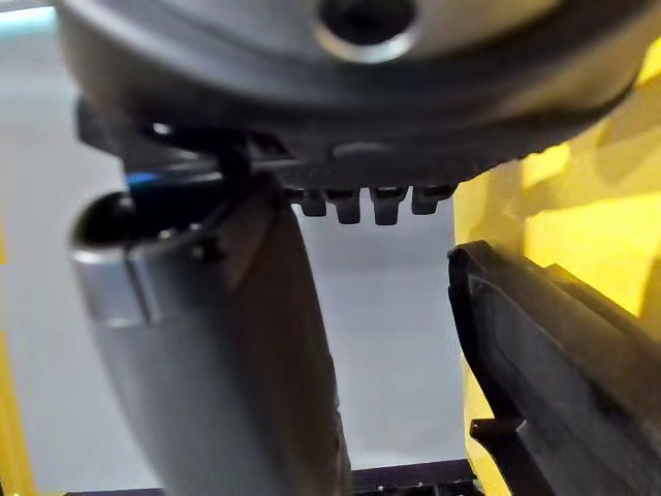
<question>Is the surface at x=226, y=457 further back in the scene than the surface at x=563, y=149? Answer in JSON.</question>
<answer>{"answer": false}</answer>
<question>I want to know how far the surface at x=291, y=311 is from the surface at x=603, y=324. Measure in centimetres. Answer in JSON.</question>
<answer>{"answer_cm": 9.6}</answer>
<question>If you measured straight from the surface at x=300, y=349 to the surface at x=510, y=271 with a ruler, what would you get? Measure in centimetres. Answer in JSON.</question>
<answer>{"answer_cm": 9.8}</answer>
<question>For this image, is the surface at x=300, y=349 less than 10 cm away from the camera? Answer in JSON.</question>
<answer>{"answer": true}</answer>
<question>What is the distance between the camera and the surface at x=603, y=324? Measure in centimetres. Answer in JSON.</question>
<answer>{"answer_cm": 9.4}</answer>
<question>Is the surface at x=546, y=412 less than 4.9 cm out from the lens? Answer in JSON.</question>
<answer>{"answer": false}</answer>
<question>Estimate the camera's range to the surface at x=291, y=311. Measure in centimetres. Answer in JSON.</question>
<answer>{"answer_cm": 6.4}</answer>
